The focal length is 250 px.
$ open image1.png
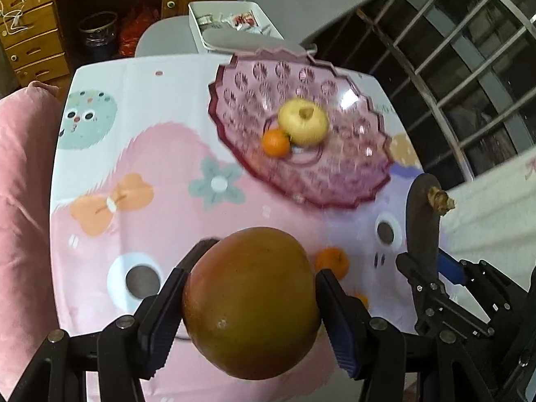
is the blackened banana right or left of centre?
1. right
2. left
1

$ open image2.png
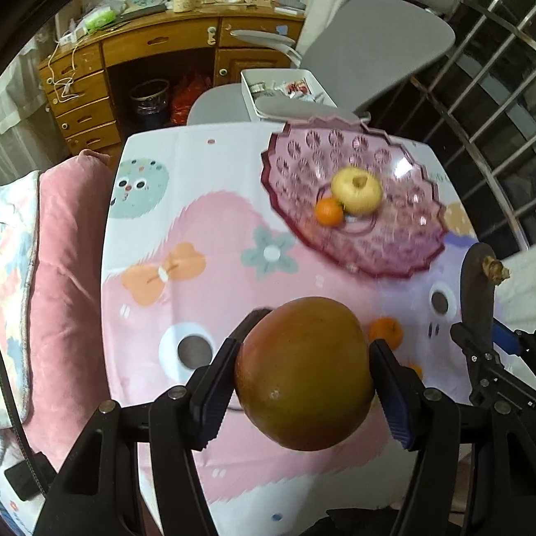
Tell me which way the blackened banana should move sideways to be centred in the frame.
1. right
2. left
2

